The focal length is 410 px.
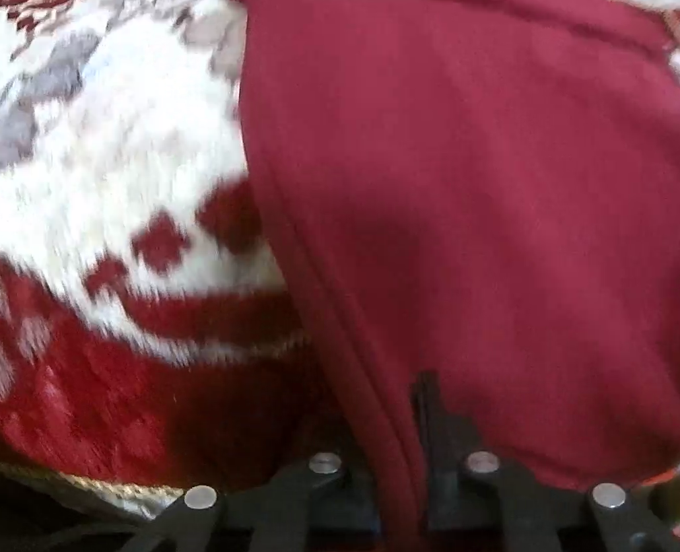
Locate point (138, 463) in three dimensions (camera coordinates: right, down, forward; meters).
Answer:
(-0.071, 0.063, 0.116)

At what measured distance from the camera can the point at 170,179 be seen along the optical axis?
0.156 m

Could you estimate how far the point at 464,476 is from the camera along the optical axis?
7.1 centimetres

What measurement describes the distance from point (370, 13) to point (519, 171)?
131 mm

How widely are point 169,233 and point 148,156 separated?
41 mm

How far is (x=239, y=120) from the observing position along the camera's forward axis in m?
0.169

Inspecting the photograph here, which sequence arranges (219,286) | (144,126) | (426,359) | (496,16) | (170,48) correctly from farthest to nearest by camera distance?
(496,16) > (170,48) > (144,126) > (219,286) > (426,359)

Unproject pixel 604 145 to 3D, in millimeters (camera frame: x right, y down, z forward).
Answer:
(136, -70, 172)

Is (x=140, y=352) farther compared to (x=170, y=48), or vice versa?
(x=170, y=48)

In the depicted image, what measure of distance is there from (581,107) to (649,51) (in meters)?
0.186

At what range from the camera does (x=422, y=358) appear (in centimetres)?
12.2

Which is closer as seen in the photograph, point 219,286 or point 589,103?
point 219,286

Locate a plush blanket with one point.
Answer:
(45, 151)

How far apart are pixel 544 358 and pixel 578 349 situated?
0.015 m

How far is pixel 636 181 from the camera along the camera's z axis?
16.4 cm

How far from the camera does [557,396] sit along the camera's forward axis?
4.79 inches

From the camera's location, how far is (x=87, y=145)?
16.0cm

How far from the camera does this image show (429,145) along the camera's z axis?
15.4 cm
